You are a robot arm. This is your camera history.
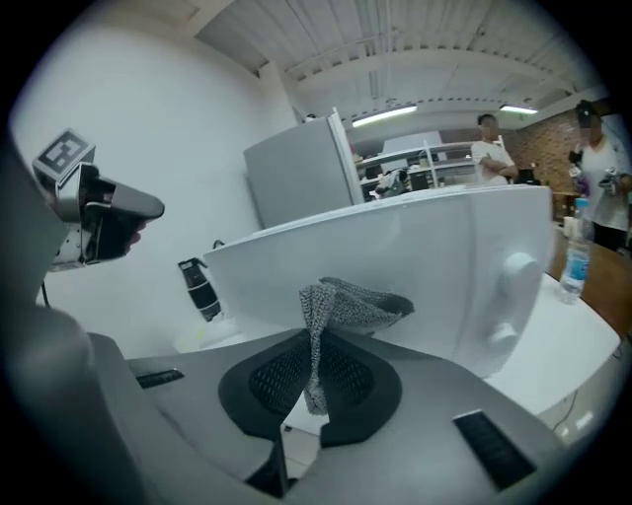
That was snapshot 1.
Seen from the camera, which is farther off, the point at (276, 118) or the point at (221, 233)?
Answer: point at (276, 118)
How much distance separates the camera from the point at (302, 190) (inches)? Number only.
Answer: 32.8
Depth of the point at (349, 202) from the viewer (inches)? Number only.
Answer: 31.3
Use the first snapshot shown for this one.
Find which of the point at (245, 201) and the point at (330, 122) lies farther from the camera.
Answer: point at (245, 201)
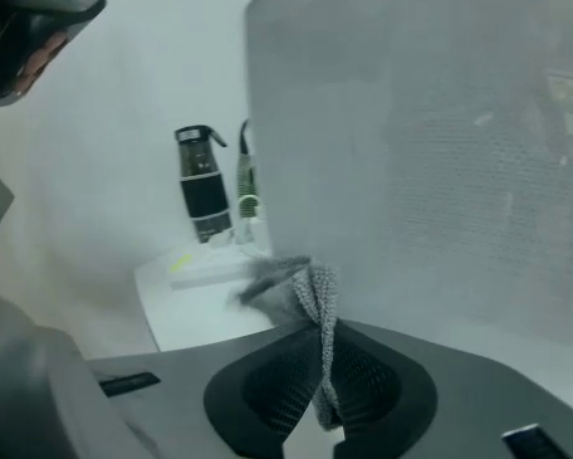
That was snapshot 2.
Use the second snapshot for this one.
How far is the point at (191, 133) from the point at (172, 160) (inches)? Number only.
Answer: 6.6
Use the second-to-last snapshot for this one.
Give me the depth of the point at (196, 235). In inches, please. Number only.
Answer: 25.2
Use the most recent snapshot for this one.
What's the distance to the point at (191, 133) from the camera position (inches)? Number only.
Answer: 14.5
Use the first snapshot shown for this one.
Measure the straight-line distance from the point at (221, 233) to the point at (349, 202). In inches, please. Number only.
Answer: 29.4
